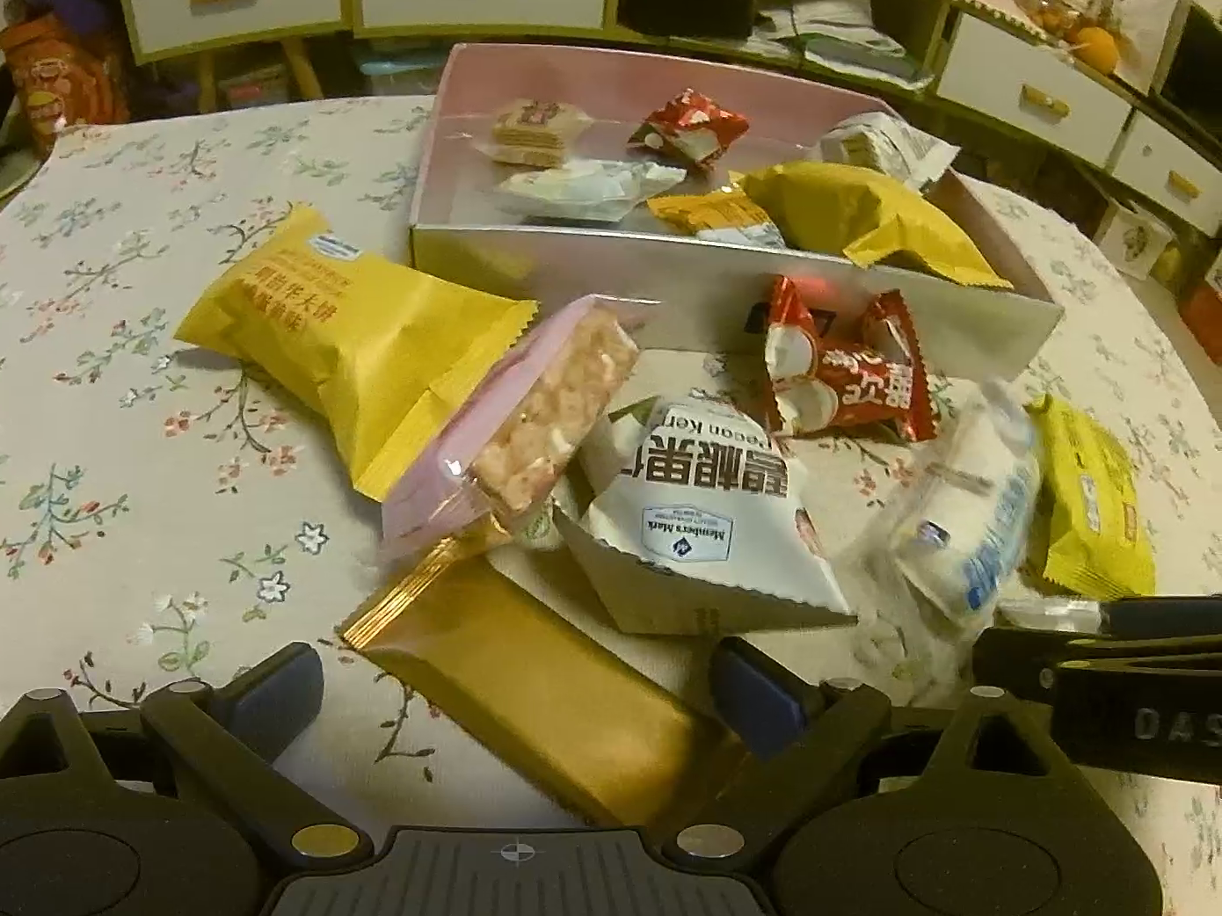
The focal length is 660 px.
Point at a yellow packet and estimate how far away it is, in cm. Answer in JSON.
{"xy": [342, 331], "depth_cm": 17.1}
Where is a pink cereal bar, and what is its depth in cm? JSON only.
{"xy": [527, 422], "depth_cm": 15.3}
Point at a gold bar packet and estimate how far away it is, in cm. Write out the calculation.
Position in the image: (546, 694)
Edge pixels: (504, 761), (591, 638)
Span in pixels = sqrt((591 - 504)**2 + (761 - 638)**2) = 151 px
Physical span ~ 3.7 cm
Distance = focal length * physical span / span in pixels = 660 * 3.7 / 151 = 16.2 cm
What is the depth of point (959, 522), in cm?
16.4
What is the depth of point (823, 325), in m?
0.203
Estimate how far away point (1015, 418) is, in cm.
18.3
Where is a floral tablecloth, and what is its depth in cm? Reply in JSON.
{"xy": [36, 412], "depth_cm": 20.9}
